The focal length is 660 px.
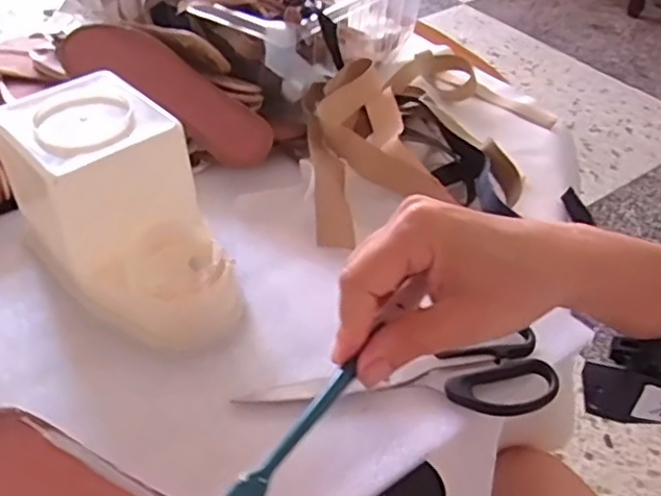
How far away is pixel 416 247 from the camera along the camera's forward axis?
300mm

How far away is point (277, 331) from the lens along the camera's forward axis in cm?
46.3

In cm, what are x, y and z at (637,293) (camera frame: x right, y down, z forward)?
(15.1, 2.2, 32.6)

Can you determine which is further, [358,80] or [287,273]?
[358,80]

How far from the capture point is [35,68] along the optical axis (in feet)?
2.139

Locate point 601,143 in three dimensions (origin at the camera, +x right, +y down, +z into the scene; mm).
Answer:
(745, -289, 1827)

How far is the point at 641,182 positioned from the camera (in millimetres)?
1710

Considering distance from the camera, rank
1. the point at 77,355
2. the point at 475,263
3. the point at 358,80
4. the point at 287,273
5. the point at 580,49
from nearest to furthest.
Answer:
the point at 475,263 < the point at 77,355 < the point at 287,273 < the point at 358,80 < the point at 580,49

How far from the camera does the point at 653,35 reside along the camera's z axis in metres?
2.245

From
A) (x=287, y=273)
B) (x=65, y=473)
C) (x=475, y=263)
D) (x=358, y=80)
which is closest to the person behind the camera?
(x=65, y=473)

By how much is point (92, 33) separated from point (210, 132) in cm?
15.7

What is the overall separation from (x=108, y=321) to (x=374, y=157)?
0.240 metres

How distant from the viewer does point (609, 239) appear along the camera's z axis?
32.1 cm

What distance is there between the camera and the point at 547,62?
208.6 cm

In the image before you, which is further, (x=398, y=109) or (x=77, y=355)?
(x=398, y=109)

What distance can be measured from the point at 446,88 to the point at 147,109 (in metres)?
0.372

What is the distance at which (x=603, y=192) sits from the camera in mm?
1699

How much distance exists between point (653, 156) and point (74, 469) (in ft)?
6.014

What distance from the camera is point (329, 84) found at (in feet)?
1.963

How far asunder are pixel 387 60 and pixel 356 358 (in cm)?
52.2

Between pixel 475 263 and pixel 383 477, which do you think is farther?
pixel 383 477

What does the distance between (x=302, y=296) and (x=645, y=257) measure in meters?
0.240

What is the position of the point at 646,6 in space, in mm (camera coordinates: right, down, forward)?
(1124, -857, 2354)
